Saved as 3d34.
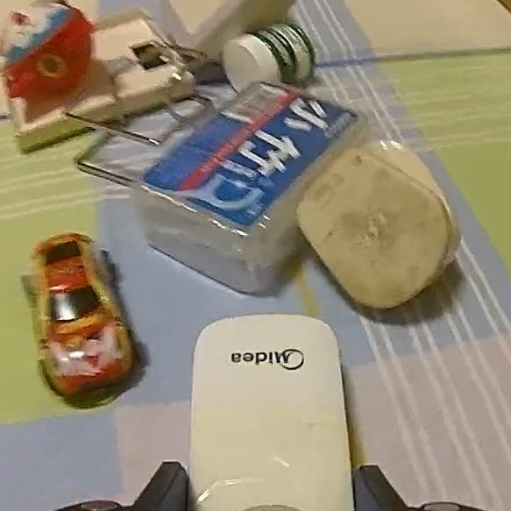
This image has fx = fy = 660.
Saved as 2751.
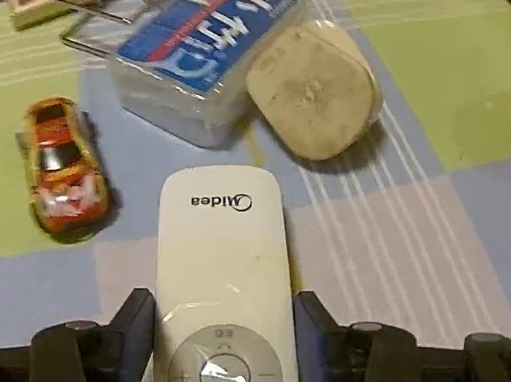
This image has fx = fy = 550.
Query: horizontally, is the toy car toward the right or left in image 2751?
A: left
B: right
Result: A
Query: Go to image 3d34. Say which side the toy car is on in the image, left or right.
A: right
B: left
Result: B
